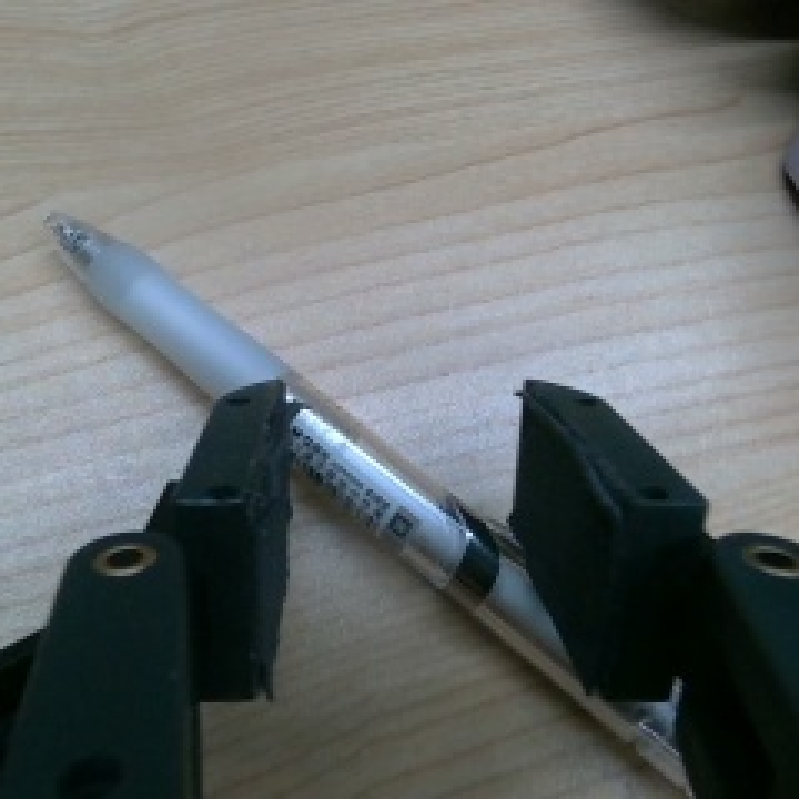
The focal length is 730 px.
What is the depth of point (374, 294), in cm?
13.4
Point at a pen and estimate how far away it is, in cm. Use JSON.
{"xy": [457, 547], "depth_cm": 10.4}
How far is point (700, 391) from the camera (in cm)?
13.0
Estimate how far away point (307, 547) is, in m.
0.111
